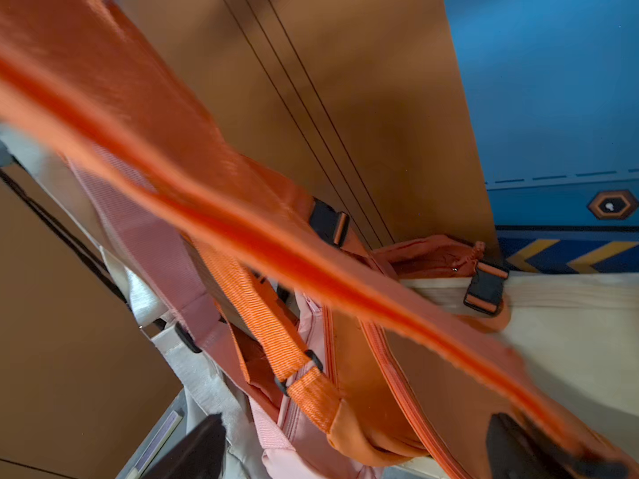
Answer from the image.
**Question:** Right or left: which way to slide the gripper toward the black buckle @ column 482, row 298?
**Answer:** Right

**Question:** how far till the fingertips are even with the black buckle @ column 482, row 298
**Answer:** 26.9 centimetres

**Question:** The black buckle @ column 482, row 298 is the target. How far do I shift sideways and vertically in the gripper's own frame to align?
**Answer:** 16.3 centimetres to the right, then 12.9 centimetres down

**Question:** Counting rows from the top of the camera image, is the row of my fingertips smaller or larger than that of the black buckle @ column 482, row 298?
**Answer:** Larger

